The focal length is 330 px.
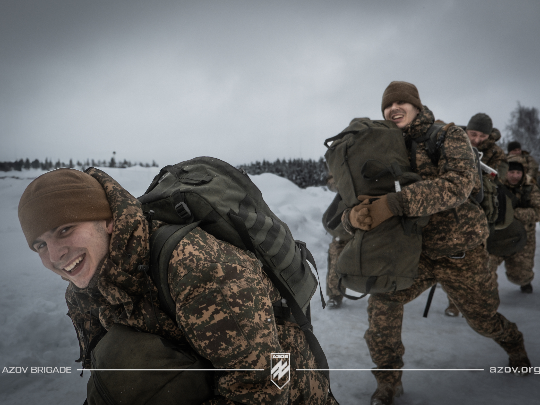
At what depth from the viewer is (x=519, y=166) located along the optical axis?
4473mm

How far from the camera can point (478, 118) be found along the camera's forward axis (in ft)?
13.4

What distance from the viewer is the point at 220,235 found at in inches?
55.3

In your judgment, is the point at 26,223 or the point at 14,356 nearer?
the point at 26,223

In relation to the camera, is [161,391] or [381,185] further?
[381,185]

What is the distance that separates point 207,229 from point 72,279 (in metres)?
0.52

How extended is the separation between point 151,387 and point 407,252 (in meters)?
1.71

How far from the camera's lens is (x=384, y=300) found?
8.11ft

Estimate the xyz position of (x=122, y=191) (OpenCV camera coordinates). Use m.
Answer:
(-0.59, -0.04, 1.35)

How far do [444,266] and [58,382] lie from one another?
2706 mm

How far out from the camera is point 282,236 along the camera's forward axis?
151 cm

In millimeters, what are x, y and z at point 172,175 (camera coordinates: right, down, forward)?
(-451, -127, 1546)

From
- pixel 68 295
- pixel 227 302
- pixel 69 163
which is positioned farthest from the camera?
pixel 69 163

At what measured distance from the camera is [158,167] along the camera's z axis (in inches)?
94.9

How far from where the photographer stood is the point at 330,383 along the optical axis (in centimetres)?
244

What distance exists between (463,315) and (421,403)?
0.72 metres

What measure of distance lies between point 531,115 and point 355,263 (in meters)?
17.2

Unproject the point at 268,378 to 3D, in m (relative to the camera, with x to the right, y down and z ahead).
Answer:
(-0.01, 0.67, 1.25)

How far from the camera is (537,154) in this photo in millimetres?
15224

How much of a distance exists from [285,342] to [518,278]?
15.2 feet

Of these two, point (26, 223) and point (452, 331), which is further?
point (452, 331)

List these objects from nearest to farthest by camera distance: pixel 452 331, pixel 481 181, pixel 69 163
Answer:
1. pixel 69 163
2. pixel 481 181
3. pixel 452 331

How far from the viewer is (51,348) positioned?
2247mm
